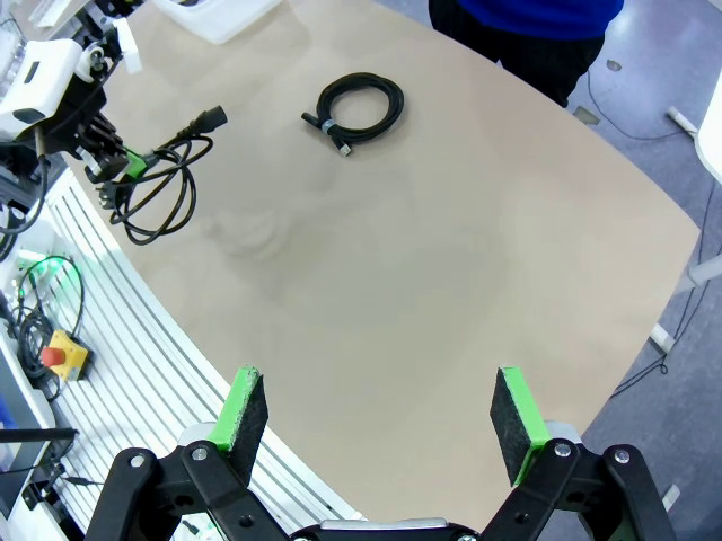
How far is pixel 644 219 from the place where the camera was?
47.4cm

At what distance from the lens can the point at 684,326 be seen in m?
1.21

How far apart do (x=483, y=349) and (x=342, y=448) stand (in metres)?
0.20

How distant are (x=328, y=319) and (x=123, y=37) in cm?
38.4

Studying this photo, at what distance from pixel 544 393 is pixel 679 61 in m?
2.18

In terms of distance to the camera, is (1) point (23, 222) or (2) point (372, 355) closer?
(2) point (372, 355)

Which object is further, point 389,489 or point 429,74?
point 429,74

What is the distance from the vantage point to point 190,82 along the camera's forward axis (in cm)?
62.7

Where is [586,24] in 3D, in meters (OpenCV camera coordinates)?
(0.378, -0.430, 0.529)

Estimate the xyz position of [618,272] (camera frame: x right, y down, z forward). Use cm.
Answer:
(33.1, -0.7, 46.3)

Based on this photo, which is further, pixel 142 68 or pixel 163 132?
pixel 142 68

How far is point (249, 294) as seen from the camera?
0.52 m

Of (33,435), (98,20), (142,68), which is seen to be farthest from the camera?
(98,20)

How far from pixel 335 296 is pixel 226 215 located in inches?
7.77

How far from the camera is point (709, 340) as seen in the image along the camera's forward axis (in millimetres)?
1178

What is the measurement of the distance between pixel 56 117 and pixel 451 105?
0.49 metres

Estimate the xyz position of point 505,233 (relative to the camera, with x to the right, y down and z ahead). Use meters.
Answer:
(0.179, -0.055, 0.493)

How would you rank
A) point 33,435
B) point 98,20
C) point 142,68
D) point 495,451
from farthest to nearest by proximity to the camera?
point 98,20
point 142,68
point 33,435
point 495,451

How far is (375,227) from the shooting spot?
20.34 inches

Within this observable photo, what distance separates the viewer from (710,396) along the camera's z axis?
1.13m

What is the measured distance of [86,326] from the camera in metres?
0.71

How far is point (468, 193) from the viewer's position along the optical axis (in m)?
0.51

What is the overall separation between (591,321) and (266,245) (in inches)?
16.81
